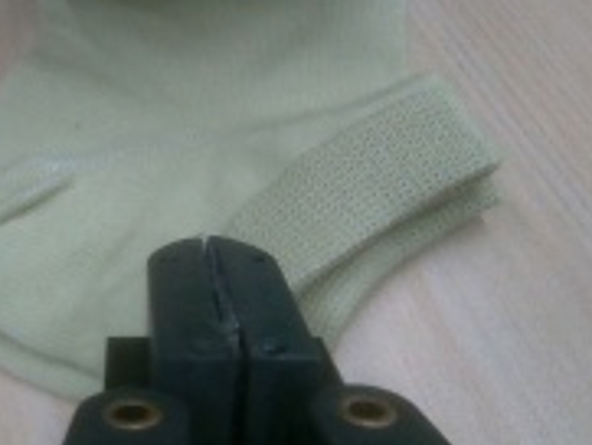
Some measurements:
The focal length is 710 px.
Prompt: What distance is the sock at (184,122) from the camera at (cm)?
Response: 14.3 cm

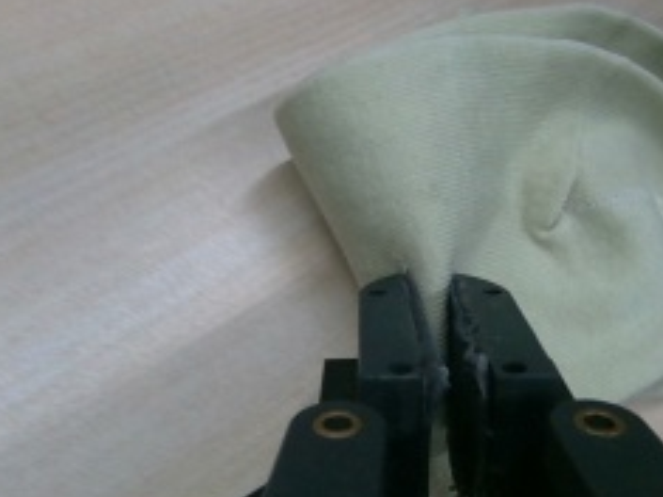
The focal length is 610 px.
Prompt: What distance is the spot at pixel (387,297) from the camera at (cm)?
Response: 9.4 cm

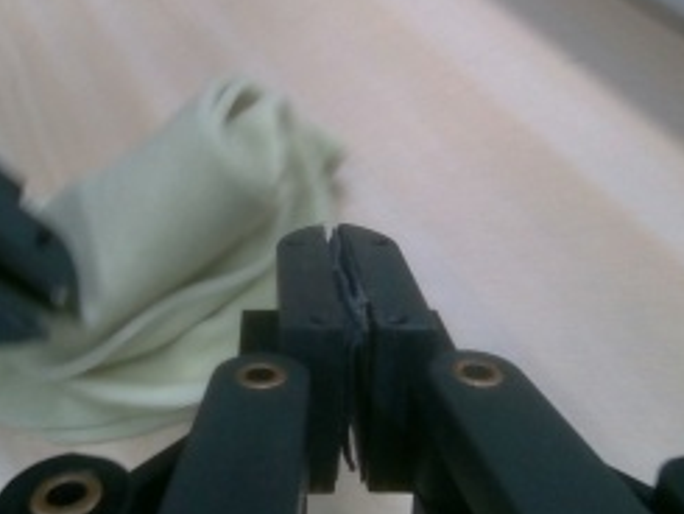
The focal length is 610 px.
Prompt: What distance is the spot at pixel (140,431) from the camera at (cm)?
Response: 11.4 cm

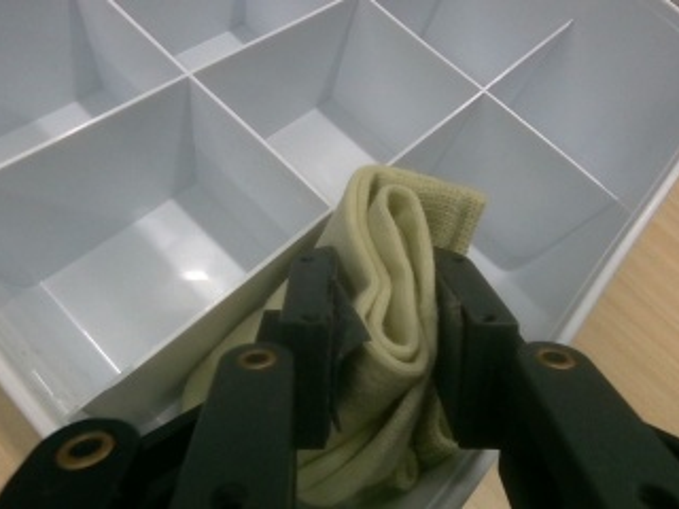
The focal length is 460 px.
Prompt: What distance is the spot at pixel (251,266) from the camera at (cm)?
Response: 17.5 cm

